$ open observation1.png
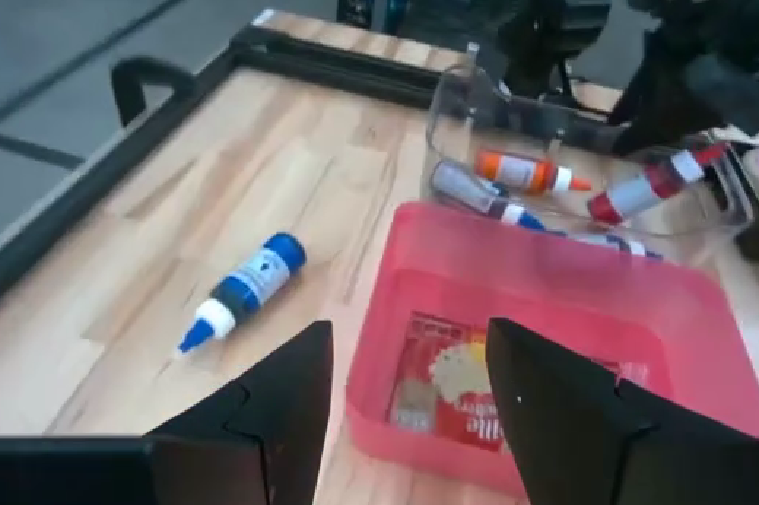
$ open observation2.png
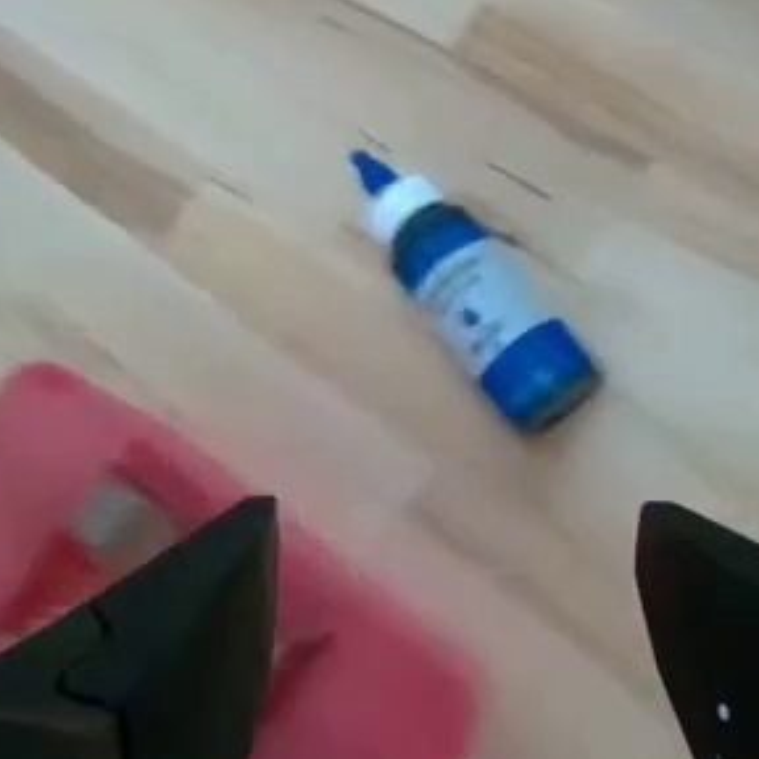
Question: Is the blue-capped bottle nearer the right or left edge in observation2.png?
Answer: Right.

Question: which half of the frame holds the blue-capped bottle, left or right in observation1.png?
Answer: Left.

